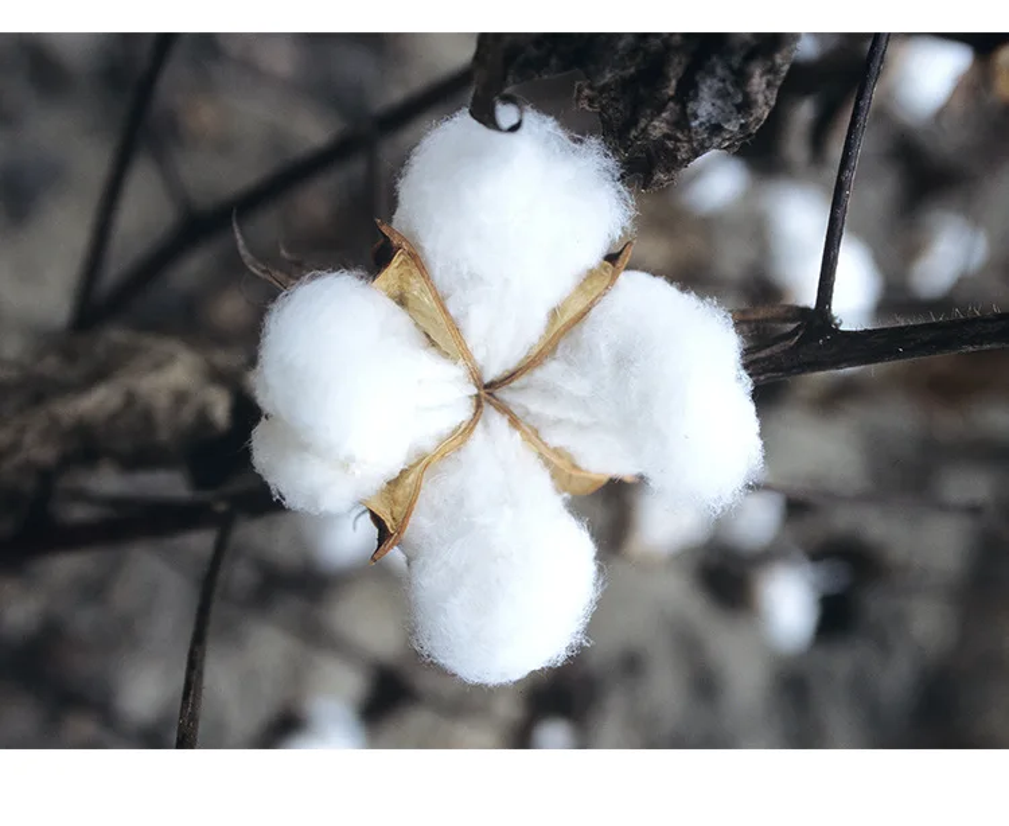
Operator: How big is the depth gap between the blurry branch at 265,195 and the white fluff at 575,401?
Robot: around 7.8 cm
Operator: How far away does the bare branch at 119,174 sit from the point where this was shot?
Robot: around 25.4 cm
Operator: Measure pixel 515,268 to the white fluff at 575,401, straight line.
Robot: around 2.0 cm
Operator: pixel 195,419 further from lens than the brown dried husk at 454,347
Answer yes or no.
Robot: yes
Operator: Looking at this photo, what's the depth of pixel 332,385?
Robot: around 16.9 cm
